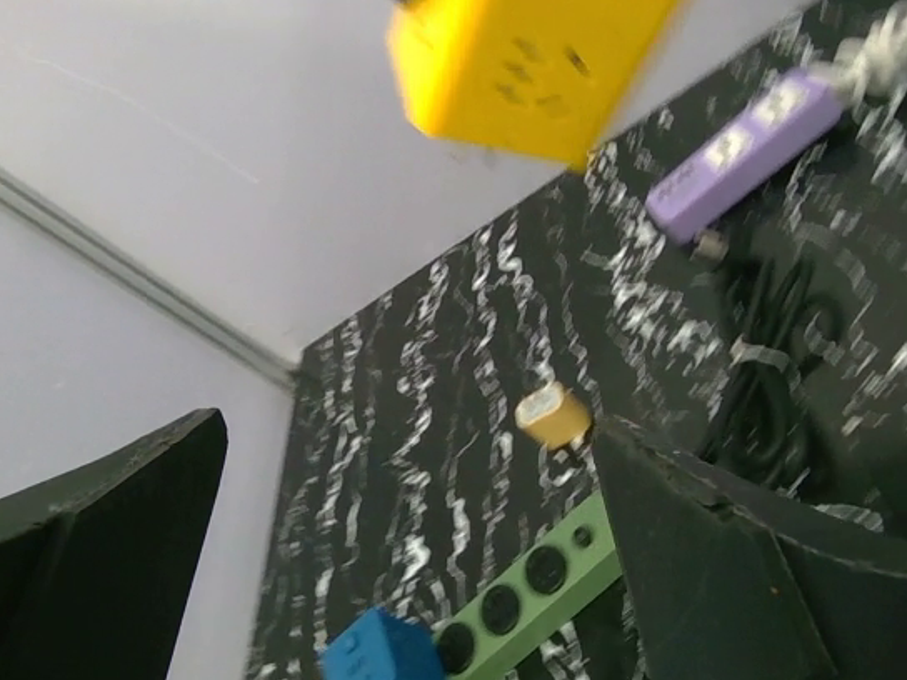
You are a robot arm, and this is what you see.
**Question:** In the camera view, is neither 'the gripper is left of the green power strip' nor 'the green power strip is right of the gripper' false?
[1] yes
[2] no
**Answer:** 1

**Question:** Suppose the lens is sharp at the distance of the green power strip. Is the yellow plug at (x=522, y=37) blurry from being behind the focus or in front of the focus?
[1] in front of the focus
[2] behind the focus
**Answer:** 1

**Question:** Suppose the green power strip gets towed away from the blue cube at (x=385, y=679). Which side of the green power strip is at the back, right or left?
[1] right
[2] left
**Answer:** 2

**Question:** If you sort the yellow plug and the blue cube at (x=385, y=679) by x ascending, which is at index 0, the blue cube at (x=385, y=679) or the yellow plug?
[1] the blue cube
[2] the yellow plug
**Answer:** 1

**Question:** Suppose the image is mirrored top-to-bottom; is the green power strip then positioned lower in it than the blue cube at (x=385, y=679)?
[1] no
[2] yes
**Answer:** 2

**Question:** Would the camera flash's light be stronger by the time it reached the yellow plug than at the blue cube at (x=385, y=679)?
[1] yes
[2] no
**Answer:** 1

